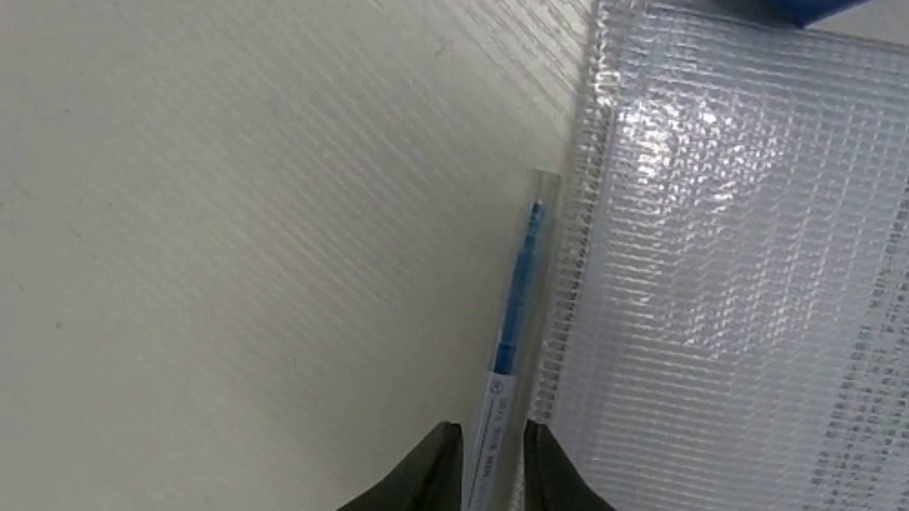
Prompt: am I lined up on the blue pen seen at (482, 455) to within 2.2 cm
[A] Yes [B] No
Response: [B] No

